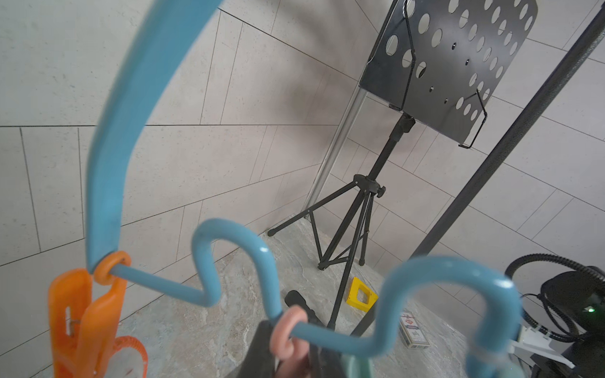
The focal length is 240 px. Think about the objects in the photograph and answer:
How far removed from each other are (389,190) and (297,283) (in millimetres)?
424

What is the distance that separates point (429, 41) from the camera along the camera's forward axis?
348mm

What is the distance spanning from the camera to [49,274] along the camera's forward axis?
0.257 m

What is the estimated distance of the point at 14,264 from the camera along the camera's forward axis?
8.81 inches

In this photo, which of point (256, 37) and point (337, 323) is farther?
point (337, 323)

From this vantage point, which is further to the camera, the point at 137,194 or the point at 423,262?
the point at 137,194

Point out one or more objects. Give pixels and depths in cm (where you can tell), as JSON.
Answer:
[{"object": "orange clip", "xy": [80, 316]}, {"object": "small card box", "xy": [413, 329], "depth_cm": 62.2}, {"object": "yellow block", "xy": [361, 293], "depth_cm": 65.4}, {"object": "pink clip", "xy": [288, 331], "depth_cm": 7.3}]

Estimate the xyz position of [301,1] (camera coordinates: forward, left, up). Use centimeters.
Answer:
(36.5, 0.3, 26.1)

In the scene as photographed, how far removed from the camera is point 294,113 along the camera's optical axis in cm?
51.0

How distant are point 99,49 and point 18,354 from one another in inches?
13.81

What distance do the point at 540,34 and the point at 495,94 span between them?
12.8 cm

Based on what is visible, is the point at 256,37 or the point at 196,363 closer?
the point at 256,37

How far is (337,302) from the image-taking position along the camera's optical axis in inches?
21.48

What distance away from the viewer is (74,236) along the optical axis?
25.9cm

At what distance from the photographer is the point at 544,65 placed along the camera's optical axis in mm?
574

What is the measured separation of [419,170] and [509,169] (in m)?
0.210

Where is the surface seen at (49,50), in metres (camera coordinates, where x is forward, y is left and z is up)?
(0.177, 0.190, 0.097)

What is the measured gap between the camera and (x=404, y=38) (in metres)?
0.322
